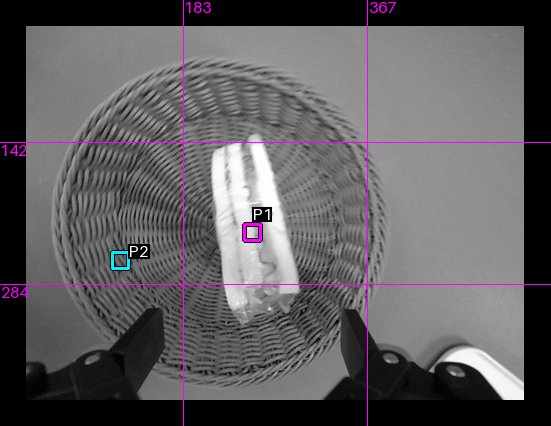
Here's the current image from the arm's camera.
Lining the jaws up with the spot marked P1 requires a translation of 5mm left and 33mm up.
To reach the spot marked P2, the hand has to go left.
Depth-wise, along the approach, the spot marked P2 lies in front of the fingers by 140mm.
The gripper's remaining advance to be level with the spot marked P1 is 55mm.
